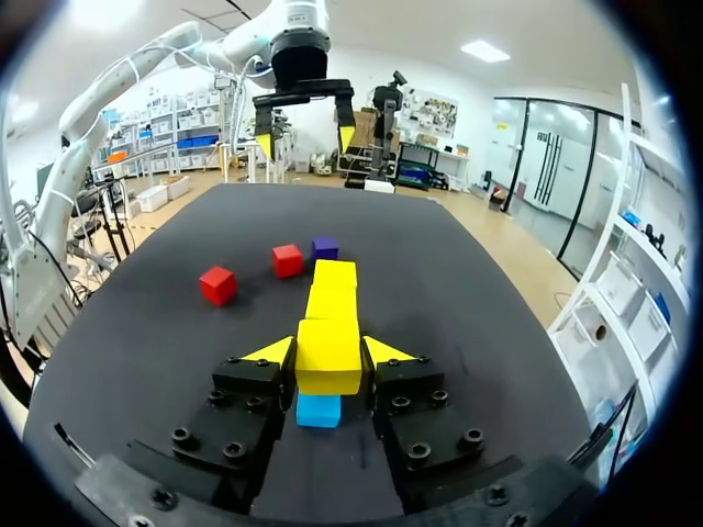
| the blue cube at x=317, y=410 to the surface at x=434, y=120 dist (metres) | 4.60 |
| far object the surface at x=462, y=290 vs the blue cube at x=317, y=410 | surface at x=462, y=290 |
| straight-line distance the surface at x=528, y=235 to the surface at x=192, y=174 (metres) | 5.95 |
| camera depth of the surface at x=185, y=278 (metres) | 0.27 |
| farther from lens, the surface at x=528, y=235 or the surface at x=225, y=187 | surface at x=528, y=235 |
